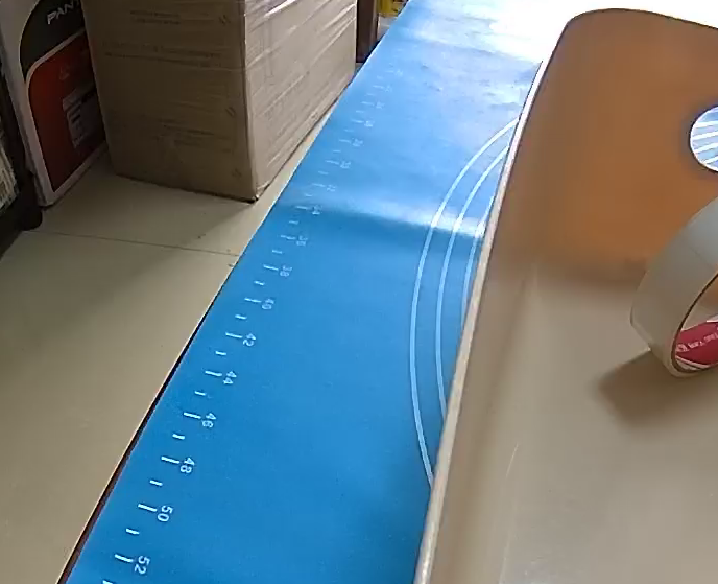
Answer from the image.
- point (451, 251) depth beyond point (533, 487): 86 mm
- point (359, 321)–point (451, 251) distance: 57 mm
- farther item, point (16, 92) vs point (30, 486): Point (16, 92)
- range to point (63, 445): 776 mm
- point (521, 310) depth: 290 mm
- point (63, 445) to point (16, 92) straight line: 466 mm
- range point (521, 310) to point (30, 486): 630 mm
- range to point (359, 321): 301 mm
